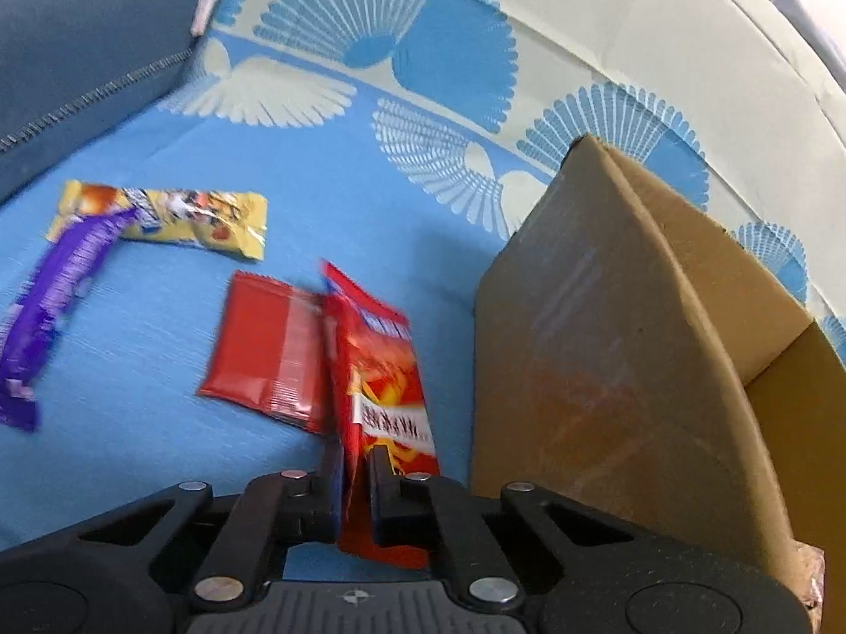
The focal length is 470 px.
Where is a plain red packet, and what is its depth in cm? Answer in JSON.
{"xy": [269, 356], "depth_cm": 20.3}
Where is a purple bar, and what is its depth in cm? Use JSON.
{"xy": [45, 314], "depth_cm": 15.3}
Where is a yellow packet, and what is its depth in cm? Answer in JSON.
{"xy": [200, 219], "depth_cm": 22.6}
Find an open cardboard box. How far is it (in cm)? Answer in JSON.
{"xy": [622, 363], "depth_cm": 13.0}
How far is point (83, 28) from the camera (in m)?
0.210
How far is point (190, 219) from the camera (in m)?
0.226
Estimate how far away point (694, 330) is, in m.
0.101
